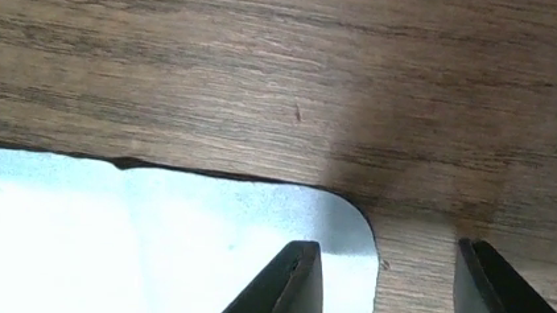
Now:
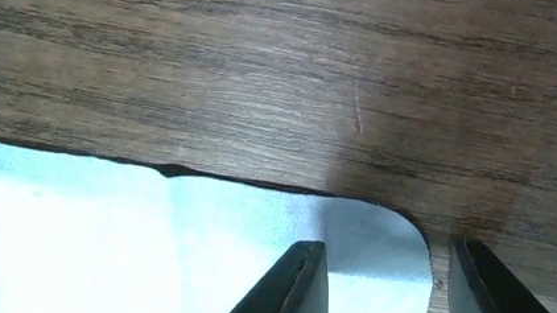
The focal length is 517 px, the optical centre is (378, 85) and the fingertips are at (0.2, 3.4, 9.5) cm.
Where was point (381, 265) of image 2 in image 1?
[329, 247]
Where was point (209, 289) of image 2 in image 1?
[169, 277]
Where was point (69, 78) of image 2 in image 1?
[23, 77]
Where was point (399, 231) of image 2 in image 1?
[342, 213]
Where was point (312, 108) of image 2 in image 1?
[254, 99]
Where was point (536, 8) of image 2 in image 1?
out of view
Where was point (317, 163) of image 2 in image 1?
[262, 151]
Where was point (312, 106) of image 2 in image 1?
[254, 97]
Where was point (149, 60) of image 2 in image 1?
[99, 57]
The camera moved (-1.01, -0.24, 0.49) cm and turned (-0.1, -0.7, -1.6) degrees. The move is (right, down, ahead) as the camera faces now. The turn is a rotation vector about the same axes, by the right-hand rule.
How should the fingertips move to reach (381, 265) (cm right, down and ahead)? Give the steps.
Same point in image 1: (329, 247)
Lens distortion: small
With the camera's turn undone = (329, 247) rotated by (0.1, 0.7, 1.6) degrees = (331, 244)
Parallax in x = 331 - 381 = -50 px
Pixels from centre = 331 - 378 = -47 px
Depth = (focal length × move right - pixels from centre × move ahead) / parallax = (517 × (-1.01) - (-47) × 0.49) / (-50) = (-522.17 - (-23.03)) / (-50) = -499.14 / (-50) = 10.0 cm
Right of the camera = (x - centre x) × depth / focal length = (381 - 378) × 10.0 / 517 = 0.1 cm
Down from the camera = (y - centre y) × depth / focal length = (265 - 85) × 10.0 / 517 = 3.5 cm
Offset = (right, down, depth) - fingertips = (0.1, 3.5, 10.0) - (0.2, 3.4, 9.5) = (-0.1, 0.1, 0.5) cm
Would the fingertips close on that exact spot? yes
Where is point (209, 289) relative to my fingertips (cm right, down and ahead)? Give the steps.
Same point in image 1: (169, 277)
Lens distortion: small
With the camera's turn undone = (169, 277) rotated by (0.1, 0.7, 1.6) degrees = (171, 269)
Parallax in x = 171 - 209 = -38 px
Pixels from centre = 171 - 378 = -207 px
Depth = (focal length × move right - pixels from centre × move ahead) / parallax = (517 × (-1.01) - (-207) × 0.49) / (-38) = (-522.17 - (-101.43)) / (-38) = -420.74 / (-38) = 11.1 cm
Right of the camera = (x - centre x) × depth / focal length = (209 - 378) × 11.1 / 517 = -3.6 cm
Down from the camera = (y - centre y) × depth / focal length = (289 - 85) × 11.1 / 517 = 4.4 cm
Offset = (right, down, depth) - fingertips = (-3.6, 4.4, 11.1) - (0.2, 3.4, 9.5) = (-3.8, 1.0, 1.6) cm
Would the fingertips close on that exact spot? maybe
